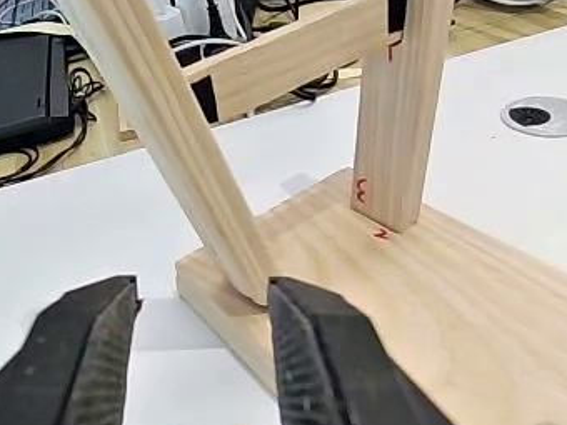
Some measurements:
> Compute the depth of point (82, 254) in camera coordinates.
Point (82, 254) sits about 29.1 cm away.
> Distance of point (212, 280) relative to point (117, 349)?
Best guess: 16.4 cm.
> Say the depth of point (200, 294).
Somewhere near 24.1 cm.
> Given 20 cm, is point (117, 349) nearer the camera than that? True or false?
true
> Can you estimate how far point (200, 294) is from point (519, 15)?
I get 42.7 cm.
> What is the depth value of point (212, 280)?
Maybe 24.3 cm.
